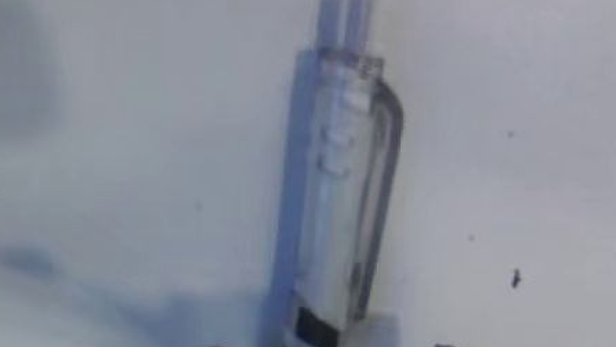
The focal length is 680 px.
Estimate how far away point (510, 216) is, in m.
0.124
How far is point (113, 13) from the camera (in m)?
0.106
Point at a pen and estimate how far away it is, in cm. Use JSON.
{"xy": [357, 116], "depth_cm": 10.6}
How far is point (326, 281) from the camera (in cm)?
11.6
